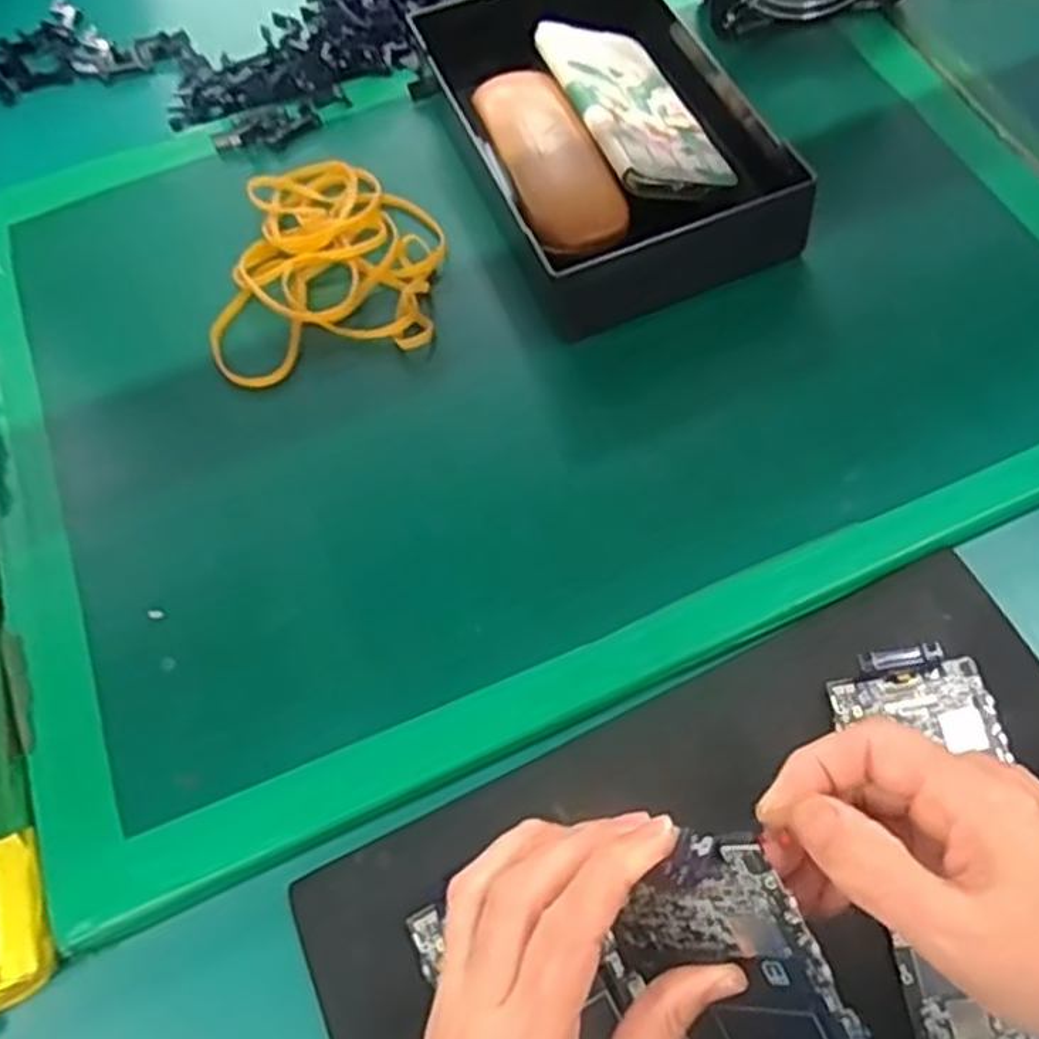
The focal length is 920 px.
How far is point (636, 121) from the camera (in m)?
0.577
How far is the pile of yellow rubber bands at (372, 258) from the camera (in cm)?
56.0
